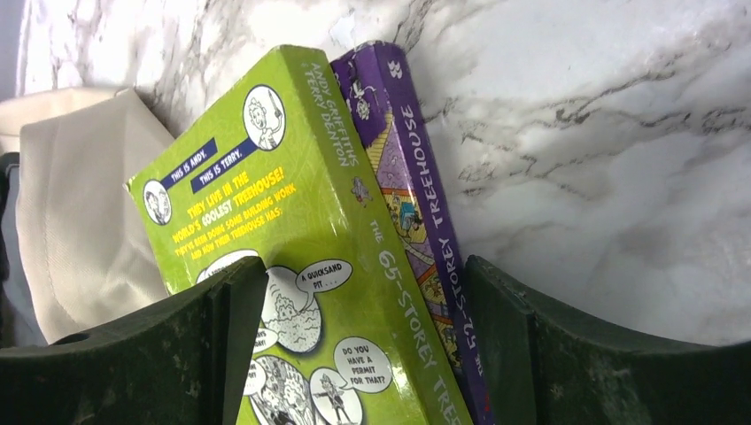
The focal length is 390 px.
Q: If I flick the green book located at column 259, row 188 sideways toward whichever left-or-right border of the image is closest, does it go right or left?
A: Left.
Q: If the picture were flipped upside down, would the purple book located at column 371, row 70 be below the green book located at column 259, row 188?
A: Yes.
